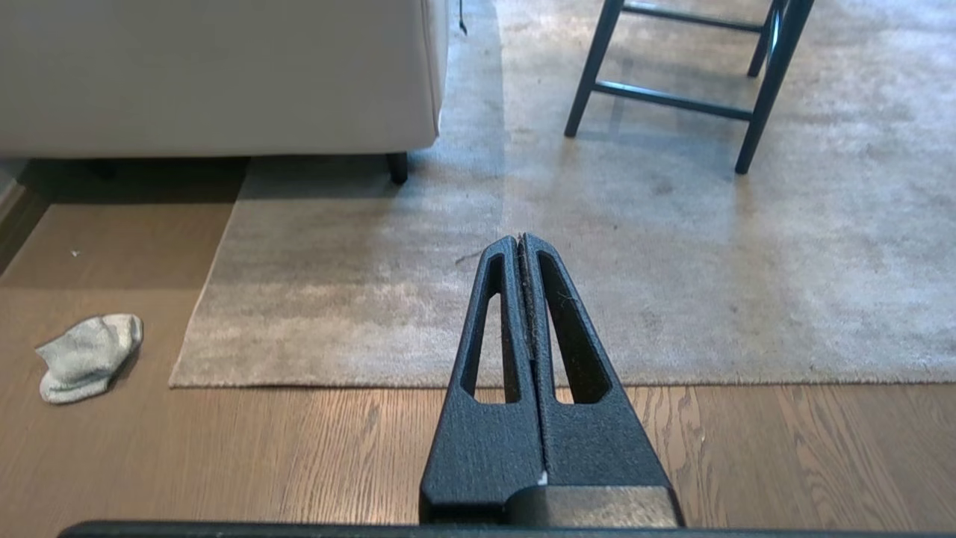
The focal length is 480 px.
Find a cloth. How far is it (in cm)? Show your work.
Pixel: (88, 358)
Edge pixels: (78, 322), (103, 392)
Size in pixels = √((103 - 78)² + (392 - 322)²) = 74 px
Real size ≈ 11.9 cm
Depth = focal length · real size / size in pixels = 480 · 11.9 / 74 = 77.2 cm
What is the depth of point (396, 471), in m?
0.705
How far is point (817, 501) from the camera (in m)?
0.672
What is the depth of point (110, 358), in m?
0.768
